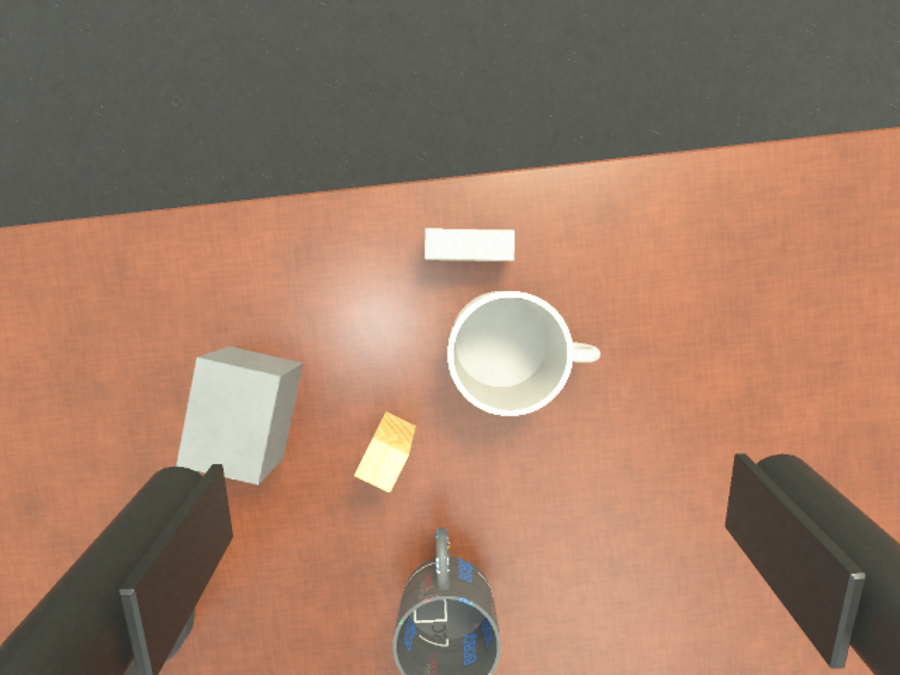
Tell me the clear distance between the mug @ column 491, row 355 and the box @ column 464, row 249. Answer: 0.9 inches.
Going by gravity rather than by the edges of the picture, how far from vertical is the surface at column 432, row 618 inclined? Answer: 90 deg.
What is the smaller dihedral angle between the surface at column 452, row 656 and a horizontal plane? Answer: 87 deg.
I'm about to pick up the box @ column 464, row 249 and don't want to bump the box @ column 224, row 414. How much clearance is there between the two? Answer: 5.5 inches.
